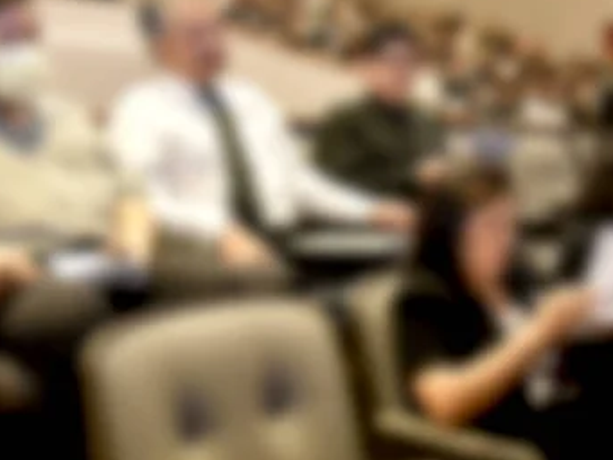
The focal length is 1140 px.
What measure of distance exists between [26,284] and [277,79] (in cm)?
680

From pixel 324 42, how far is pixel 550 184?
4.78 meters

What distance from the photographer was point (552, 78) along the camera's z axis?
6.51 m

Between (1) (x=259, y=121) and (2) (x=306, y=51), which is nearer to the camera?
(1) (x=259, y=121)

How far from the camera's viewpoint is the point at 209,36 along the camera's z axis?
2.10 metres

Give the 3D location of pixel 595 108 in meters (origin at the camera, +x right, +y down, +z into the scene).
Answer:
(1.20, -0.50, 4.64)

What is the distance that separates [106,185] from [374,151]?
0.87 m

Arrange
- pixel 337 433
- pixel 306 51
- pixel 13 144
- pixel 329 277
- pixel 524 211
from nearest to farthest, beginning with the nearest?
pixel 337 433, pixel 13 144, pixel 329 277, pixel 524 211, pixel 306 51

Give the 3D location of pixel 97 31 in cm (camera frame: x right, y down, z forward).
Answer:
(-136, -130, 750)

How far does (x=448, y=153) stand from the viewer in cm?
254

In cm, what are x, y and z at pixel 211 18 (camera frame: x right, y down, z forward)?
(-17, -38, 207)

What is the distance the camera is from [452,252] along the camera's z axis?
5.09 ft

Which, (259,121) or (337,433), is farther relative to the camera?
(259,121)

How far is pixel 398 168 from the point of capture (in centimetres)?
254

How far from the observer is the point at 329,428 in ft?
4.64

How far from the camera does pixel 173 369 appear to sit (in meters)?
1.29

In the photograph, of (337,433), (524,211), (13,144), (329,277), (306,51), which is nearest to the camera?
(337,433)

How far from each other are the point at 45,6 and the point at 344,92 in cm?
204

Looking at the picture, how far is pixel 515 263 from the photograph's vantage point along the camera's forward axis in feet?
5.58

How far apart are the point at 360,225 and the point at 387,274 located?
1.51ft

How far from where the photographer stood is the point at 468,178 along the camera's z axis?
158 cm

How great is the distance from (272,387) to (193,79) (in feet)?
3.04
